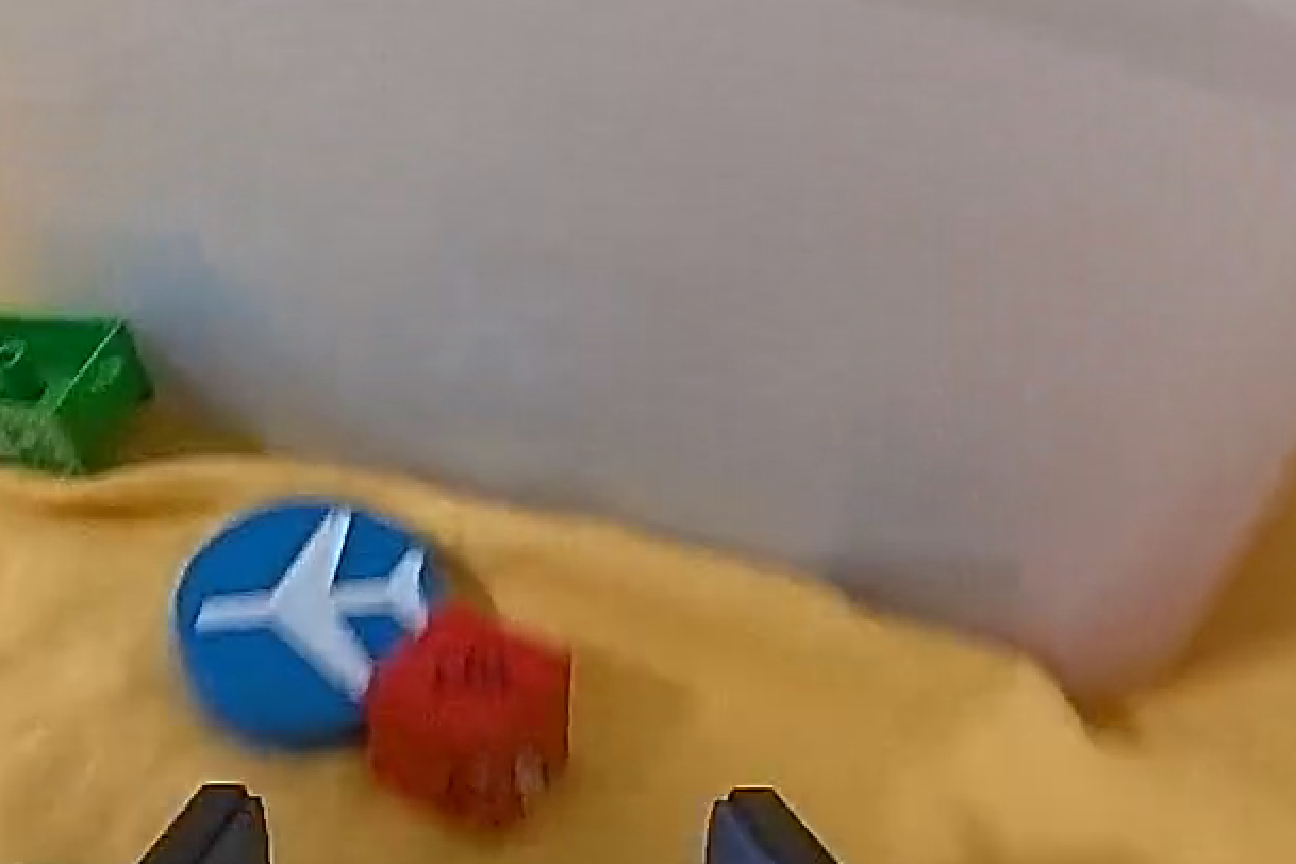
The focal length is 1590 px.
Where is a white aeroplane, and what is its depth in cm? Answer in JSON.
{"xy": [307, 620], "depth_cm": 21.7}
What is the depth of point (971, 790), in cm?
20.2
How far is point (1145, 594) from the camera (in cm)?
20.2
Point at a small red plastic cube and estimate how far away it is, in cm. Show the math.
Position in the image: (467, 699)
Opposite edges: (376, 671), (567, 766)
Apparent size = √((567 − 376)² + (766 − 671)²) = 213 px
True size ≈ 2.8 cm
Depth = focal length × true size ÷ apparent size = 1590 × 2.8 ÷ 213 = 20.9 cm
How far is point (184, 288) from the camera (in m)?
0.231
